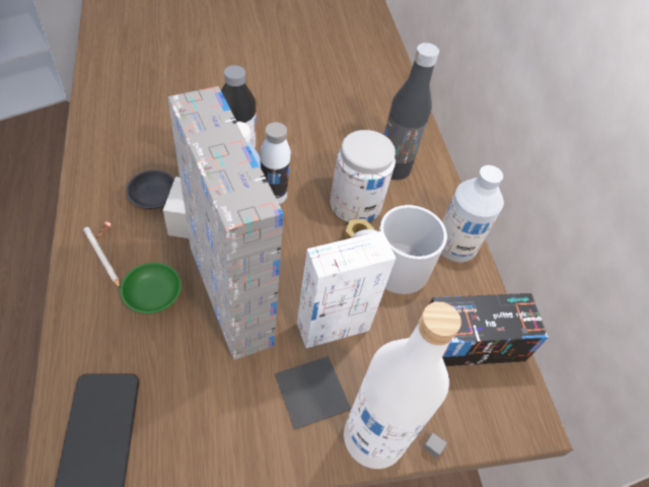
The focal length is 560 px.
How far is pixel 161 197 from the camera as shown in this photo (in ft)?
2.843

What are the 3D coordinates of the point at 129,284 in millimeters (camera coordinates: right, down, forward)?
(-267, 56, 764)

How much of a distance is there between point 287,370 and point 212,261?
0.185 m

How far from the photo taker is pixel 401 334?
0.776m

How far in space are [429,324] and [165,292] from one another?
443 mm

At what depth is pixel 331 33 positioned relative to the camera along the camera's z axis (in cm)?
116.7

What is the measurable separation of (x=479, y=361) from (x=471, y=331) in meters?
0.071

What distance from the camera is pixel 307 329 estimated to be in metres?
0.713

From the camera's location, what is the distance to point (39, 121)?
7.015 feet

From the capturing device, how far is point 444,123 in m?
1.573

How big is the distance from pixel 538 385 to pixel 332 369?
0.900ft

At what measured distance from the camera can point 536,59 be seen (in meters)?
1.120

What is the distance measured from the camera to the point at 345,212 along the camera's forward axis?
86.0 cm

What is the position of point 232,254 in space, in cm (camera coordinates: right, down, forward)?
(-8.8, 1.0, 53.6)

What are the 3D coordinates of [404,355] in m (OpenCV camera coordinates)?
(0.070, 0.098, 0.497)

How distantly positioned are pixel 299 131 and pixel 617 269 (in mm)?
579

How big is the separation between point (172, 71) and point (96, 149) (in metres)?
0.232

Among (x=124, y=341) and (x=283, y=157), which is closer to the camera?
(x=124, y=341)

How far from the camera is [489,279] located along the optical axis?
33.29 inches
